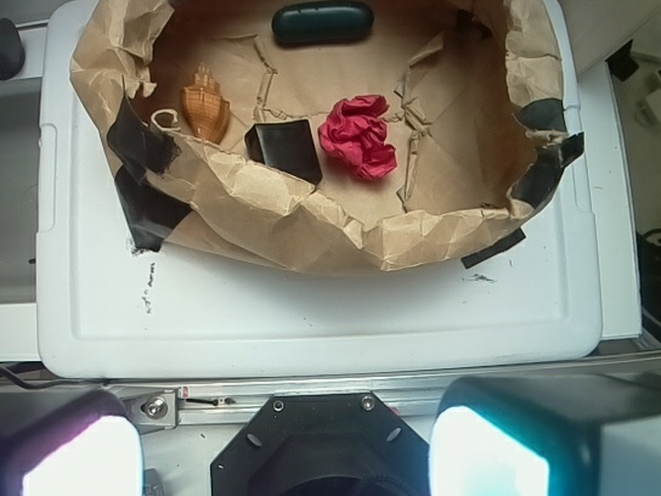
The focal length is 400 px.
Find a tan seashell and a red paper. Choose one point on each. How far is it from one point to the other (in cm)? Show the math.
Tan seashell: at (203, 106), depth ≈ 27.8 cm
Red paper: at (360, 136), depth ≈ 26.3 cm
Difference across the image ≈ 10.9 cm
Depth difference = 27.8 - 26.3 = 1.5 cm
Straight-line distance = sqrt(difference across the image^2 + depth difference^2) = sqrt(10.9^2 + 1.5^2) = 11.0 cm
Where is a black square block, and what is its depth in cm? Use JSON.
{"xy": [286, 144], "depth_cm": 27.2}
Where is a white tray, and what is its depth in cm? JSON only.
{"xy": [316, 316], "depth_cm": 28.4}
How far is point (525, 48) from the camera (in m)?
0.20
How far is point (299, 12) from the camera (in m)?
0.28
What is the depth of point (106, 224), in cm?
29.0
